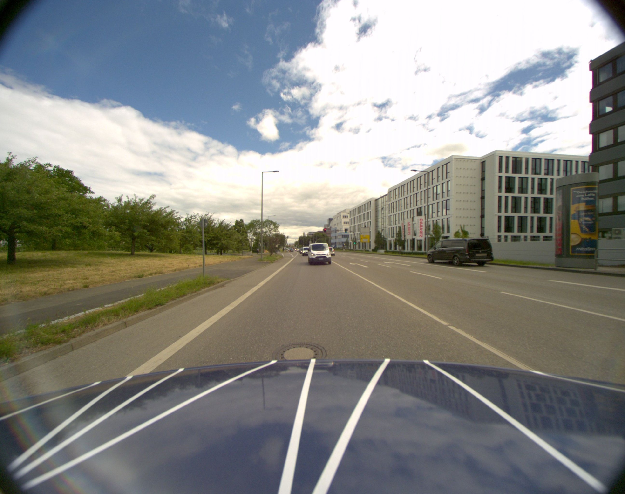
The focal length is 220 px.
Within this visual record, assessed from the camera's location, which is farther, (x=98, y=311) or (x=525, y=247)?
(x=525, y=247)

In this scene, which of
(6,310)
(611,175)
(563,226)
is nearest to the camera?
(6,310)

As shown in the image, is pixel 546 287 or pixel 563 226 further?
pixel 563 226

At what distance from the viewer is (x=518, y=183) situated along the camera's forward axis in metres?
39.2

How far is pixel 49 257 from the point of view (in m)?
14.9

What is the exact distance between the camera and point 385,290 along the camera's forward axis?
8082 mm

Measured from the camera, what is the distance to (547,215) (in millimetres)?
40351

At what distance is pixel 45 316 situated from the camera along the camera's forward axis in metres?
5.47

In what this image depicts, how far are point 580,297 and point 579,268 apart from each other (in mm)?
7569

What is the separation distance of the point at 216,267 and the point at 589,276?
2180 cm

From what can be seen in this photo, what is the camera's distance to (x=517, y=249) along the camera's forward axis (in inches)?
772

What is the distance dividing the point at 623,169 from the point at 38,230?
47.8 m

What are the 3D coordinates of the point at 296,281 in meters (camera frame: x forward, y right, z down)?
(11.02, -0.85, 1.61)

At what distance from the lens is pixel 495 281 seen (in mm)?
9268

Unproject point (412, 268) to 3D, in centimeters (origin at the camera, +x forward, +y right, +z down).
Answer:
(1531, 687, 131)

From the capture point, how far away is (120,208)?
17.5 meters

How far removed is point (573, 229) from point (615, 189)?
765 inches

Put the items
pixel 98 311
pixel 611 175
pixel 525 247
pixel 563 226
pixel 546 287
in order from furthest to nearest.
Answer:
pixel 611 175 > pixel 525 247 > pixel 563 226 > pixel 546 287 > pixel 98 311

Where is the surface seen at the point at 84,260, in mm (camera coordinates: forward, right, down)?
(14526, -15167, 746)

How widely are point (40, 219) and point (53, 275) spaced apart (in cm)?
323

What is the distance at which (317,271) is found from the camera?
15.6 meters

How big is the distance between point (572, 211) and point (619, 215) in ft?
61.7

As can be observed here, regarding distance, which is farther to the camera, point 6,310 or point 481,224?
point 481,224
